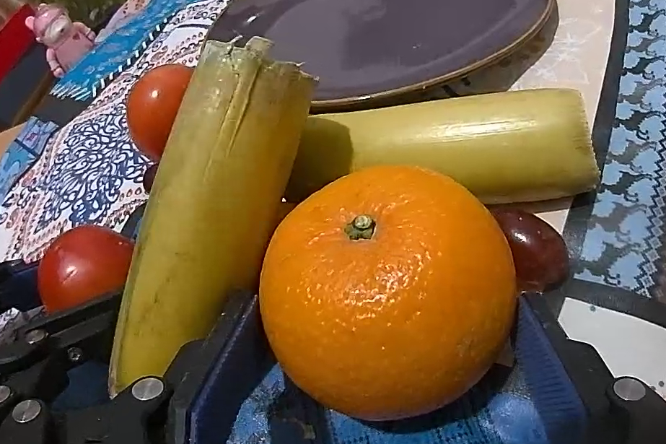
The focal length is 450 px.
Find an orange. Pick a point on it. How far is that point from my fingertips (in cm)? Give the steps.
Where the fingertips would meet: pixel (388, 314), depth ≈ 12.9 cm
Orange: pixel (387, 297), depth ≈ 8.4 cm
Forward = object depth - fingertip depth = 8.4 - 12.9 = -4.5 cm
Right of the fingertips ≈ -0.1 cm
Down from the fingertips ≈ -1.6 cm
Total distance = √(forward² + right² + down²) = √((-4.5)² + (-0.1)² + (-1.6)²) = 4.8 cm
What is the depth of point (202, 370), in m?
0.078
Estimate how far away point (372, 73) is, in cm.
19.8
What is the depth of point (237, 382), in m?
0.087
